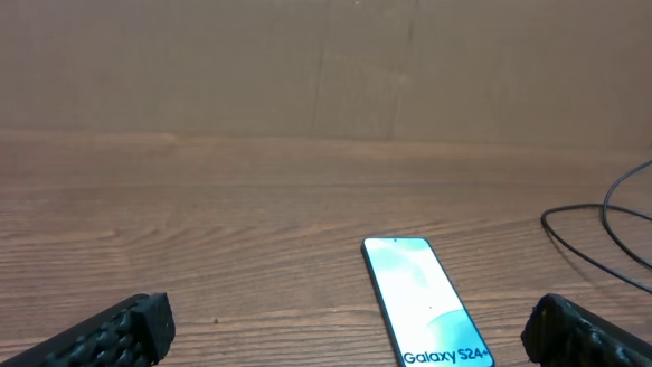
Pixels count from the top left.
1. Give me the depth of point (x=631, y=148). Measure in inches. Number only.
31.9
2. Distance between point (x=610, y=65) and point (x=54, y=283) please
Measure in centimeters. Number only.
93.0
